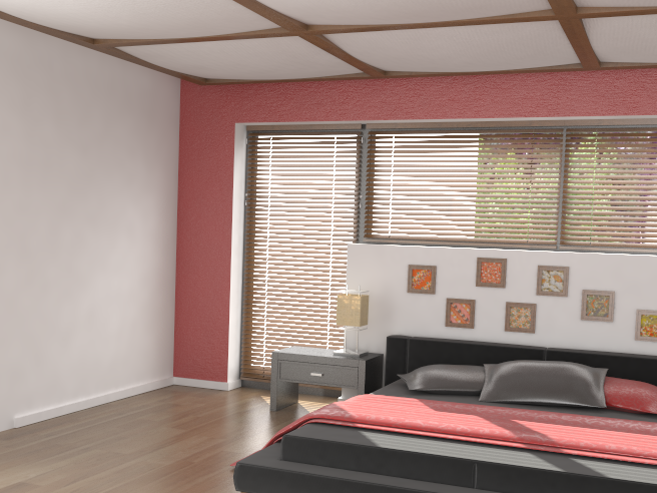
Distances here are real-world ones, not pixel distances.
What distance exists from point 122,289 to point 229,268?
909mm

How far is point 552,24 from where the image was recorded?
15.4 ft

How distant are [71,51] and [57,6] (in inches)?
59.3

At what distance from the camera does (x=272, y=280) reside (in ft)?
23.1

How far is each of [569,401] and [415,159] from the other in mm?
2269

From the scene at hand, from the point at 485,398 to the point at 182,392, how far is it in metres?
2.58

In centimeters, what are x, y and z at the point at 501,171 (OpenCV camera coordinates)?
(122, -52, 638)

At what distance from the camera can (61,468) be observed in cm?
453

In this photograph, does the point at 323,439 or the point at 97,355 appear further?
the point at 97,355

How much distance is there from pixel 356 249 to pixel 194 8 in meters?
2.56

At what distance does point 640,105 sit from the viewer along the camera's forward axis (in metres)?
5.89

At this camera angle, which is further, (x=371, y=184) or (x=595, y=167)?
(x=371, y=184)

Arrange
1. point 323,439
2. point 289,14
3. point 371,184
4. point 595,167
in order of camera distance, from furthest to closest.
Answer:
1. point 371,184
2. point 595,167
3. point 289,14
4. point 323,439

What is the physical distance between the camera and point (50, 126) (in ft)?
18.5

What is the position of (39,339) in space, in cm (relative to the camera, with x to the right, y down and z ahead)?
(-185, 59, 559)

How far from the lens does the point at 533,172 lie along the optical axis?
629 centimetres

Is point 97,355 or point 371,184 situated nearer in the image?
point 97,355

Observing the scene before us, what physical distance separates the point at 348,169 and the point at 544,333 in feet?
6.30

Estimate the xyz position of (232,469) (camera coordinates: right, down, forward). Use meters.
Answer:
(-0.51, 1.19, 4.66)

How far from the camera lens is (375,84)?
21.4 ft

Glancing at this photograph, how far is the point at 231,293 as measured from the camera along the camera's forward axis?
6992mm

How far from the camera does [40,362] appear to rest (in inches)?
221

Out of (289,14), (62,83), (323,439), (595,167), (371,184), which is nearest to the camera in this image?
(323,439)
